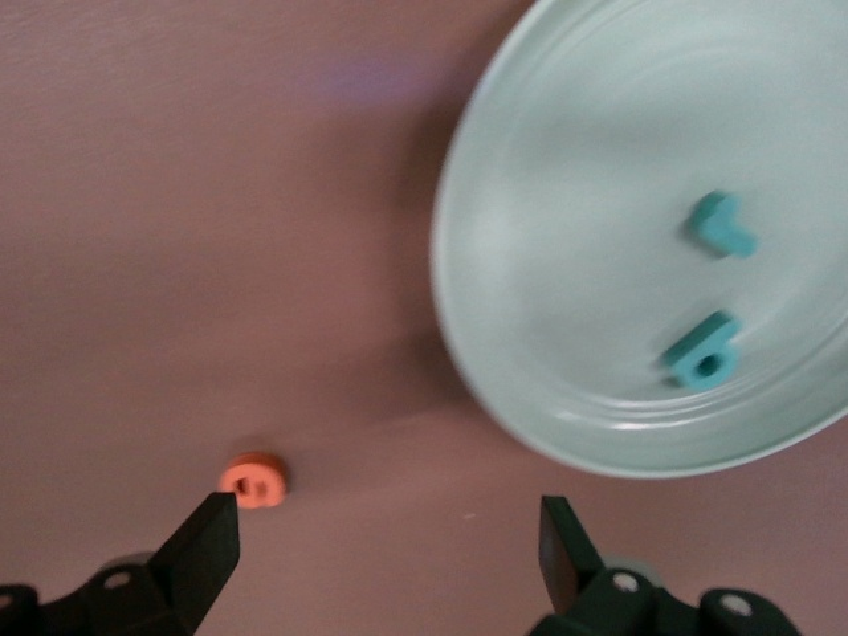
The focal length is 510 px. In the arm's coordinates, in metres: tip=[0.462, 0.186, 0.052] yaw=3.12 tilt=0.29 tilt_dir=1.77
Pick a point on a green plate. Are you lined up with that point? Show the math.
Green plate: pixel (583, 265)
Spot straight below the gripper: (391, 406)
Error right in the picture ~ 0.075 m
Error up in the picture ~ 0.062 m
Picture right, in the arm's axes = (cos(yaw), sin(yaw)) = (cos(3.12), sin(3.12)) = (-1.000, 0.022)
Picture up, in the arm's axes = (-sin(yaw), cos(yaw)) = (-0.022, -1.000)
Move = error right * picture right + error up * picture up = 0.075 * (-1.000, 0.022) + 0.062 * (-0.022, -1.000) = (-0.076, -0.060) m
Target = tip + move = (0.462, 0.186) + (-0.076, -0.060) = (0.386, 0.126) m
Length of the move = sqrt((-0.076)**2 + (-0.060)**2) = 0.097 m
Lined up (within 0.02 m)? 0.097 >= 0.02, so no
